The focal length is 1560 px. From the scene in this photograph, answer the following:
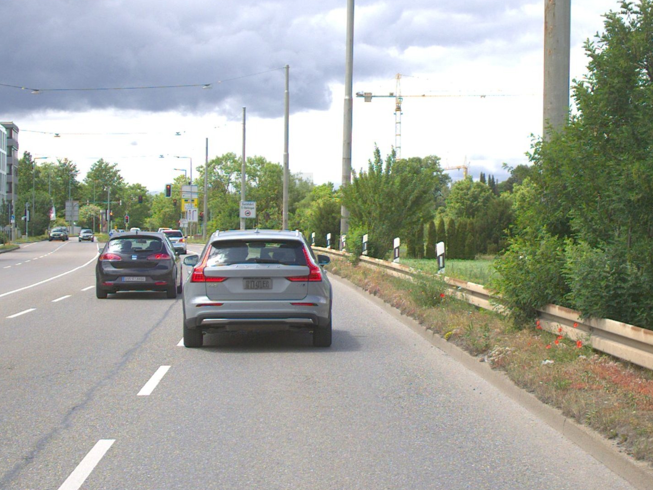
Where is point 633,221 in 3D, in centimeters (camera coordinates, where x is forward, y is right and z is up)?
(1414, 277, 22)

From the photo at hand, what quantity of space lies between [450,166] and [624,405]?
3249cm

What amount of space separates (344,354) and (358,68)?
3392 centimetres

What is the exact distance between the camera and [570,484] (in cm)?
935

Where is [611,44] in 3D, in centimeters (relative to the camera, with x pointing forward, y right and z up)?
(1368, 249, 174)

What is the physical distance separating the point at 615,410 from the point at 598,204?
3.95 m

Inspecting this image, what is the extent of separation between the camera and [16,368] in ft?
54.9

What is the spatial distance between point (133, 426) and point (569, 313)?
578cm

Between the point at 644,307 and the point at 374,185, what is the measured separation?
2880cm

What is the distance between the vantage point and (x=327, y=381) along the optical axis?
50.8 ft

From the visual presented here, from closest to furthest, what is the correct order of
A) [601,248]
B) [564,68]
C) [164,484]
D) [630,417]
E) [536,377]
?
[164,484] < [630,417] < [536,377] < [601,248] < [564,68]

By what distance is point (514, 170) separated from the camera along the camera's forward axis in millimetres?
17239

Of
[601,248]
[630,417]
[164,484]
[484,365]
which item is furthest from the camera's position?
[484,365]

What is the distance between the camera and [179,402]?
44.4ft

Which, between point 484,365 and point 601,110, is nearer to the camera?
point 601,110

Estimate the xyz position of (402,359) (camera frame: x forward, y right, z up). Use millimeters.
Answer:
(18184, 883, -1324)

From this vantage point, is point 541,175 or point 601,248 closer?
point 601,248

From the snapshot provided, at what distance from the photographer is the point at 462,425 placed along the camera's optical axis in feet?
39.6

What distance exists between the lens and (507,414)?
1283 centimetres

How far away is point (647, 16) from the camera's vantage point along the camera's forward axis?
13632mm

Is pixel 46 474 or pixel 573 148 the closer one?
pixel 46 474

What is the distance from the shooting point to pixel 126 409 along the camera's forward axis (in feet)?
42.8

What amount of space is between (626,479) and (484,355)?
709 cm
